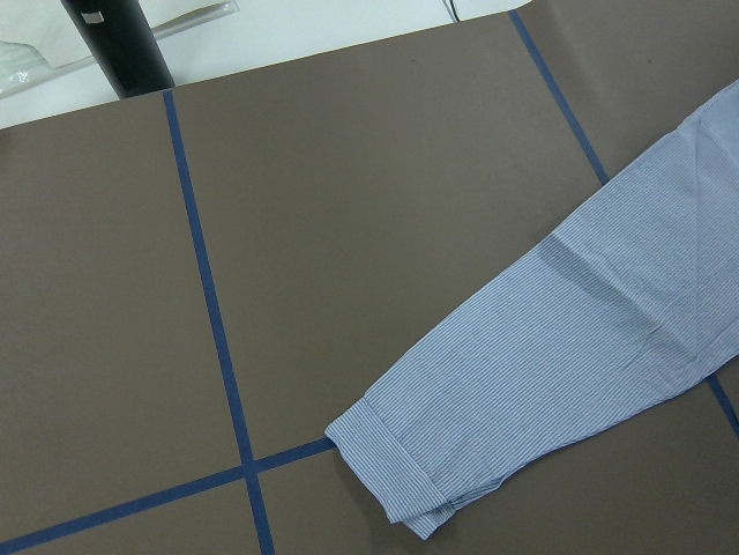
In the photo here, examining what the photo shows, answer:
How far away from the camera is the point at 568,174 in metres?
0.543

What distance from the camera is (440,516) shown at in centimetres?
41.9

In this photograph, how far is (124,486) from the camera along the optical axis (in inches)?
16.86

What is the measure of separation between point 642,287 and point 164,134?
0.491m

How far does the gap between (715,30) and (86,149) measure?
0.710 metres

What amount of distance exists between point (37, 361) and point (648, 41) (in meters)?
0.711

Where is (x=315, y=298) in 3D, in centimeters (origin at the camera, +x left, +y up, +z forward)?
(4.9, -1.7, 48.9)

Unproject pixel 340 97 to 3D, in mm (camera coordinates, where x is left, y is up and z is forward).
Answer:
(32, 195, 572)

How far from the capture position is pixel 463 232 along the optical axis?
51.6 centimetres

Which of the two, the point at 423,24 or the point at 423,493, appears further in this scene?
the point at 423,24

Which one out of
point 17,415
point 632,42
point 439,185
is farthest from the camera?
point 632,42

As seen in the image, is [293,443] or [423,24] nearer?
[293,443]

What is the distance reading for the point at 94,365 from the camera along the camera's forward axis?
463mm

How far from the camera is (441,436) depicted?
442 millimetres

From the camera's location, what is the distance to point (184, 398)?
17.89 inches

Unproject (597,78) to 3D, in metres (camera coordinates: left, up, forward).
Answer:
(-0.250, 0.222, 0.589)

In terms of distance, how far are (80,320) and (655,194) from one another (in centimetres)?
55.9

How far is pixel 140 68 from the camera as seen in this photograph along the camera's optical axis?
0.611 metres

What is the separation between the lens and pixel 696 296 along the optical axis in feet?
1.626

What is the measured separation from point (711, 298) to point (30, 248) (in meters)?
0.637

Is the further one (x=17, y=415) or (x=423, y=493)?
(x=17, y=415)

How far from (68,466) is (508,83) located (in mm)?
557

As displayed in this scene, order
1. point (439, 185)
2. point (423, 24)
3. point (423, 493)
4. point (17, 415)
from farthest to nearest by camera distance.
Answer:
point (423, 24), point (439, 185), point (17, 415), point (423, 493)
